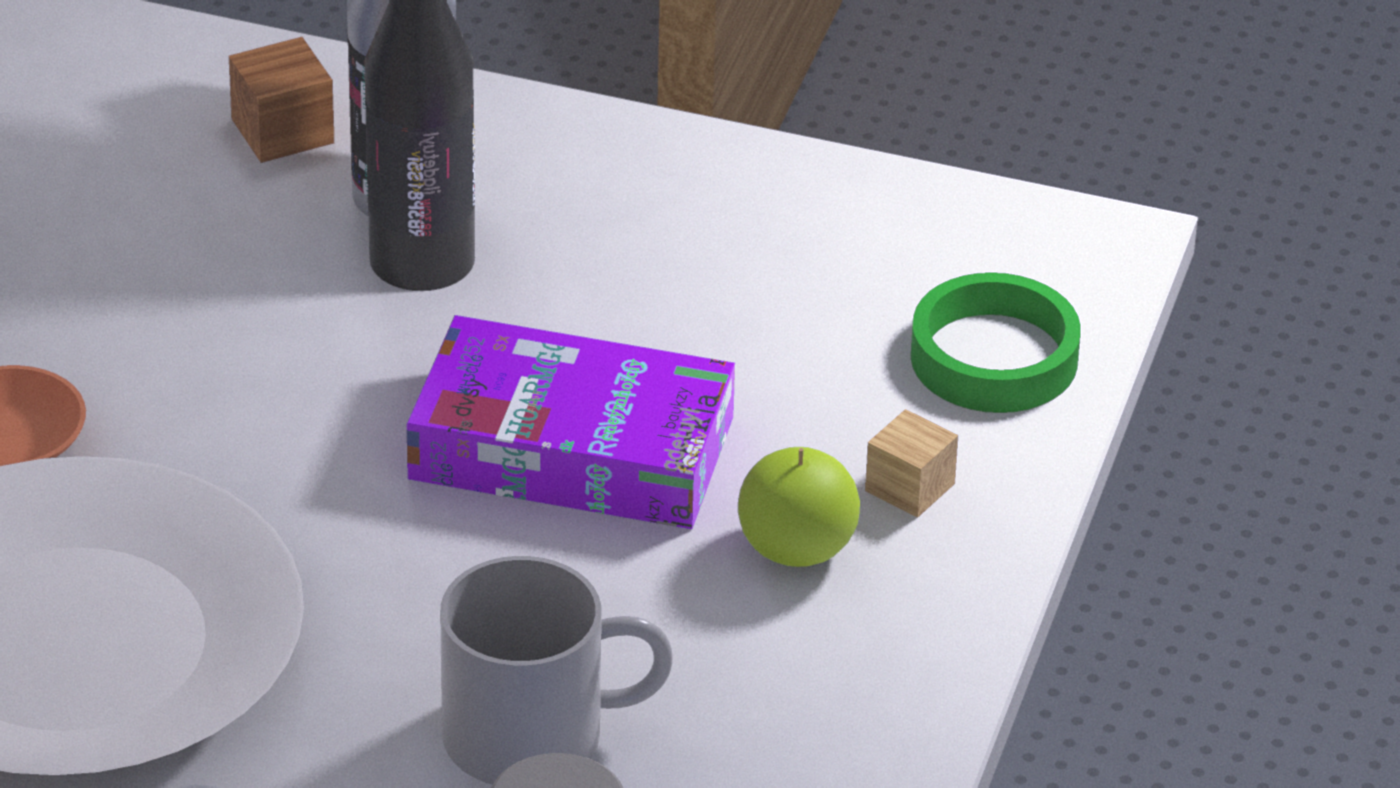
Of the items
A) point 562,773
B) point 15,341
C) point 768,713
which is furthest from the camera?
point 15,341

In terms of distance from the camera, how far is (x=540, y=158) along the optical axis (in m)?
3.059

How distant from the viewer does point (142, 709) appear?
8.844 feet

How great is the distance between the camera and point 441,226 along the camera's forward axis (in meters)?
2.938

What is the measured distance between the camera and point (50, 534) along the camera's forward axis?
279.2 centimetres

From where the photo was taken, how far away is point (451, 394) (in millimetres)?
2834

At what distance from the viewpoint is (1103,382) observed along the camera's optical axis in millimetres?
2916

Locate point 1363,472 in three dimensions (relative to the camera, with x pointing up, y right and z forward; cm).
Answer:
(-6.3, 53.7, 425.9)

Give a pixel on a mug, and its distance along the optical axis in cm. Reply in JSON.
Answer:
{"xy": [530, 664], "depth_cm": 260.9}

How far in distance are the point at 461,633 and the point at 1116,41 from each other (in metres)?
2.125

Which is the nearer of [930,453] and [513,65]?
[930,453]

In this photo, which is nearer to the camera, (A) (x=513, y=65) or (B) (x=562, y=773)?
(B) (x=562, y=773)

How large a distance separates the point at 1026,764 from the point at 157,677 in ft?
4.563

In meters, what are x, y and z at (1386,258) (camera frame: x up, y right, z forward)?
(0.115, 0.583, 4.471)

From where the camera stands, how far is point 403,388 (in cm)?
290.0

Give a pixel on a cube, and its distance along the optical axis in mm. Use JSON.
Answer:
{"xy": [281, 99], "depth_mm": 3028}

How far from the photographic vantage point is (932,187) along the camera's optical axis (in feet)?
9.994

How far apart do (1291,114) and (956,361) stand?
1.788 m

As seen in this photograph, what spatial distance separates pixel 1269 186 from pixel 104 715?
2.044m
